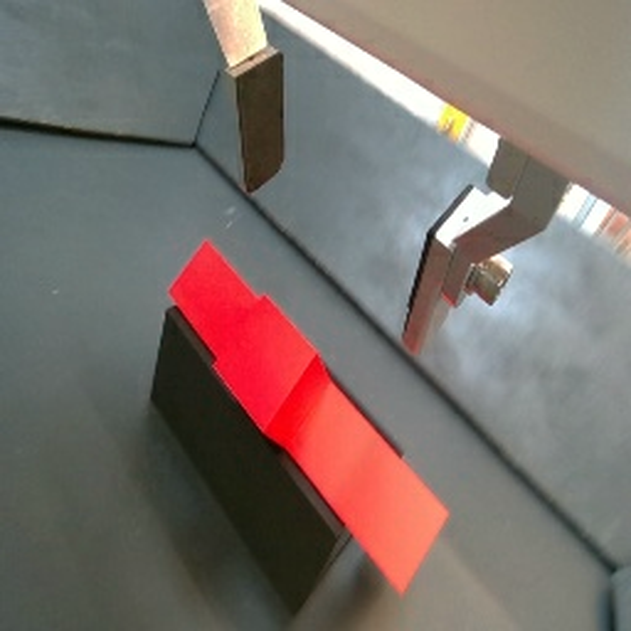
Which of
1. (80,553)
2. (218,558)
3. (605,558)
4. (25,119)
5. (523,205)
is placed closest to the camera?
(523,205)

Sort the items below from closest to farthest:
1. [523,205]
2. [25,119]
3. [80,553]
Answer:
[523,205]
[80,553]
[25,119]

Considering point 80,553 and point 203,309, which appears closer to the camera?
point 80,553

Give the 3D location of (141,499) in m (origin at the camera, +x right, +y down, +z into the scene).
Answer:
(-0.079, 0.065, 0.182)

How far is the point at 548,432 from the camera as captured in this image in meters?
0.33

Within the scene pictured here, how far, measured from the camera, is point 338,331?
1.188 feet

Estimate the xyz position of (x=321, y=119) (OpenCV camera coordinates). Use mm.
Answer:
(17, -187, 482)

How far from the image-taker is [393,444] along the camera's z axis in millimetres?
225

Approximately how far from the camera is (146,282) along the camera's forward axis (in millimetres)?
290

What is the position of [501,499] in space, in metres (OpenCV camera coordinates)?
(0.151, 0.106, 0.300)

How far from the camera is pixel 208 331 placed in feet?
0.64

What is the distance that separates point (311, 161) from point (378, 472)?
36.4cm

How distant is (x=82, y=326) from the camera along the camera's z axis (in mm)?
236

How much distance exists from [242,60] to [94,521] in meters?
0.15

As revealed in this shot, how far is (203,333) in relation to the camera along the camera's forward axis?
0.20 meters

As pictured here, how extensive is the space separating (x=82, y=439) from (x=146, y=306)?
0.321 feet

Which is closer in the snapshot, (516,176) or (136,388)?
(516,176)

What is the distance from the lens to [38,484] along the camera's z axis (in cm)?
16.7

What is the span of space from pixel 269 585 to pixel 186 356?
0.09m

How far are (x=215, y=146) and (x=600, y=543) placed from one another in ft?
1.65

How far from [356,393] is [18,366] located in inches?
8.70

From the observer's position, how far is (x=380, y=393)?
0.32 metres

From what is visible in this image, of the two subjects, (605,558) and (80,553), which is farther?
(605,558)
